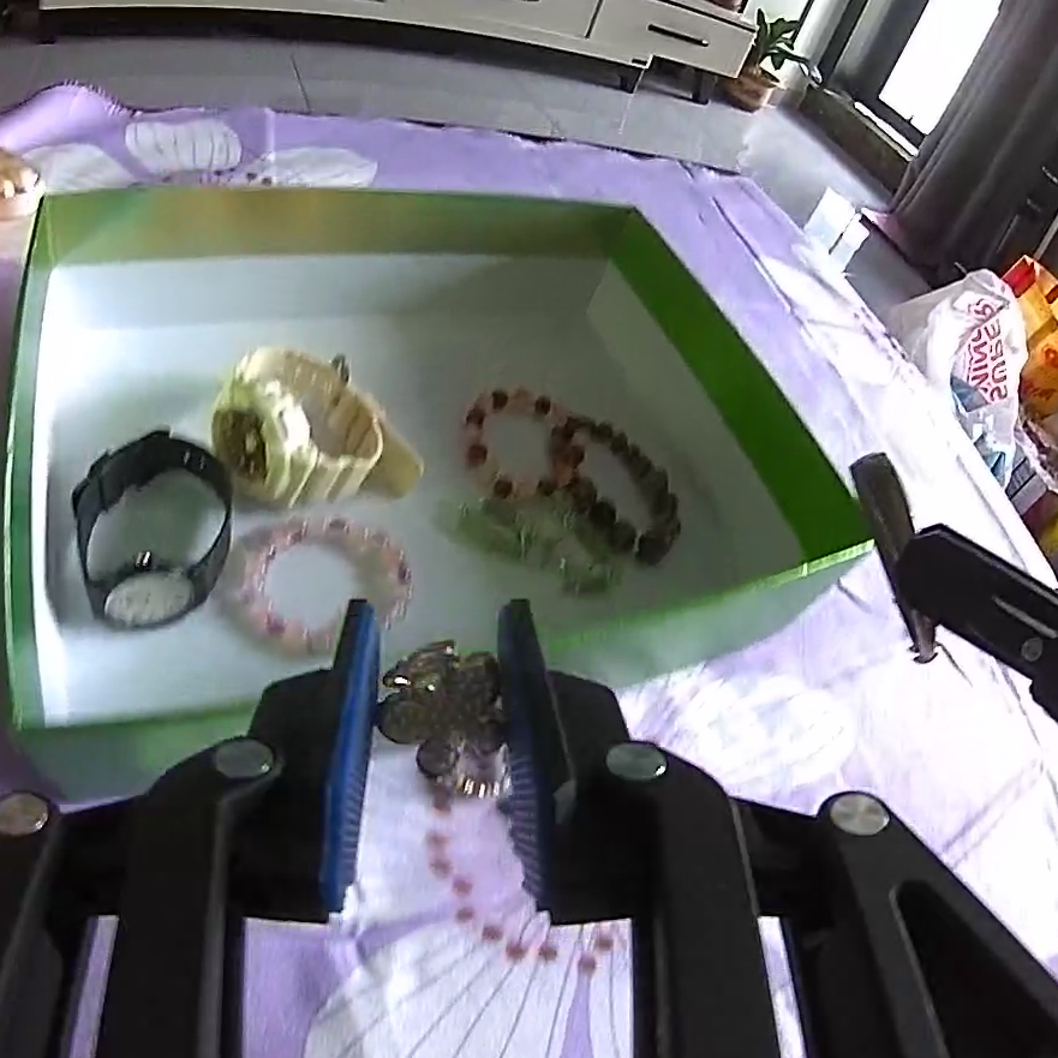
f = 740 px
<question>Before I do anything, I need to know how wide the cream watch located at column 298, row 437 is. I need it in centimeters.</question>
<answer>About 6.6 centimeters across.</answer>
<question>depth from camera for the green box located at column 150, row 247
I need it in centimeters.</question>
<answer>It's 27.9 centimeters away.</answer>
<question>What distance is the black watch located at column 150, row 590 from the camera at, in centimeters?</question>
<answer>It's 21.1 centimeters away.</answer>
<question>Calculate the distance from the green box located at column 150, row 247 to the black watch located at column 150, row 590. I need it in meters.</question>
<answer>Just about 0.144 meters.</answer>
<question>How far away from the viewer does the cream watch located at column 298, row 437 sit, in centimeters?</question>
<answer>Roughly 24.6 centimeters from the viewpoint.</answer>
